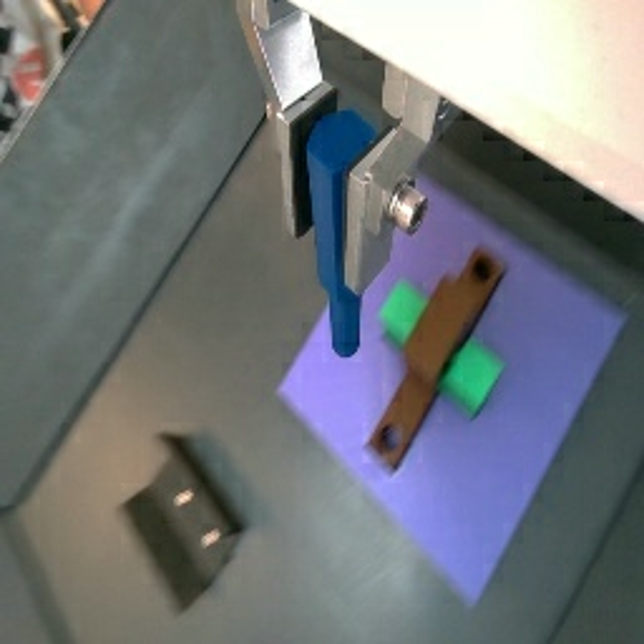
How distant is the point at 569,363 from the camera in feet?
1.137

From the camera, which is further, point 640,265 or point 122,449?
point 122,449

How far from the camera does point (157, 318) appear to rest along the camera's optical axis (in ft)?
1.771

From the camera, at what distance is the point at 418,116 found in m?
0.105

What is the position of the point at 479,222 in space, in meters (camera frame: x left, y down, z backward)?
(-0.166, -0.075, -0.395)

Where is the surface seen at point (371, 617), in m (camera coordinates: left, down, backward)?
(-0.057, 0.224, -0.393)

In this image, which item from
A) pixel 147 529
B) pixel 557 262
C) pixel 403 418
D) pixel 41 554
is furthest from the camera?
pixel 41 554

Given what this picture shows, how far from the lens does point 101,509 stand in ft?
1.641

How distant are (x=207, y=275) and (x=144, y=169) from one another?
0.133 metres

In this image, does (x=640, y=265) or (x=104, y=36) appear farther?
(x=104, y=36)

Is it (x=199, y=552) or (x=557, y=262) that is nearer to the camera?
(x=557, y=262)

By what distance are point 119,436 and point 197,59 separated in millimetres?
391

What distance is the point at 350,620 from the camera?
398 mm

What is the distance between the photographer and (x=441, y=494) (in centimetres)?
35.1

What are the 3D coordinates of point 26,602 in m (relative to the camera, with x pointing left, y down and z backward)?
(0.359, 0.263, -0.486)

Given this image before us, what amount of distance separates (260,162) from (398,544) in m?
0.405

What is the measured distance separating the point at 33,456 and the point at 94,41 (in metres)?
0.416

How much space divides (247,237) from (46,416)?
327 millimetres

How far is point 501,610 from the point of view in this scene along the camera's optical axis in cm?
36.6

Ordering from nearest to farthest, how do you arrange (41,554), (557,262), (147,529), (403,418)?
1. (403,418)
2. (557,262)
3. (147,529)
4. (41,554)

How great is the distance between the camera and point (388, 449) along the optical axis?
376mm

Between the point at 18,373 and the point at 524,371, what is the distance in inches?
23.54

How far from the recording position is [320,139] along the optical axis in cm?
12.4
